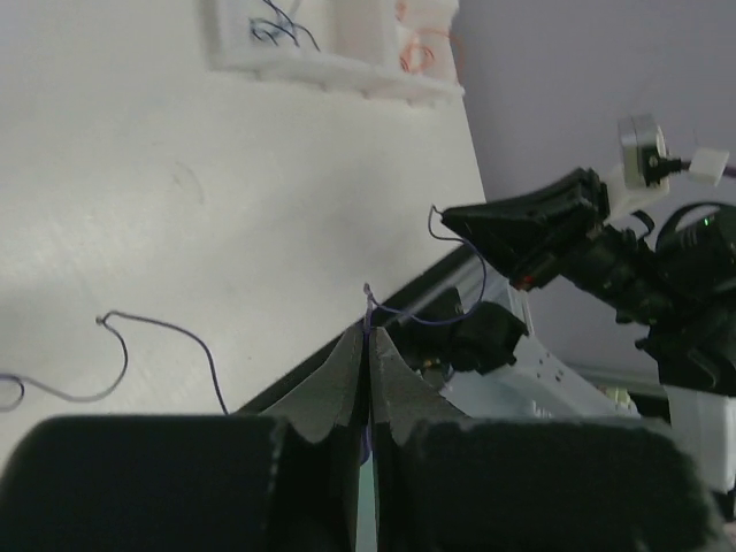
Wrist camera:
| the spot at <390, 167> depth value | 62 cm |
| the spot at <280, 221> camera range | 50 cm |
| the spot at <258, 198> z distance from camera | 48 cm |
